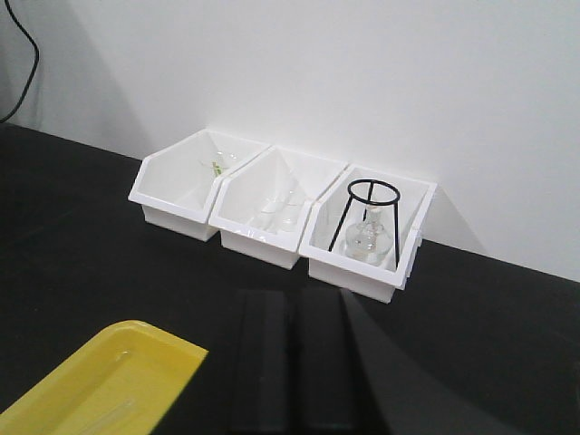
| the spot at <105, 53> depth (from camera) | 37.8 inches. |
| distance camera to the spot at <96, 41> | 37.6 inches. |
| front-most of the spot at <115, 323>, the spot at <111, 170> | The spot at <115, 323>. |
| the spot at <431, 197> depth from viewpoint | 28.8 inches. |
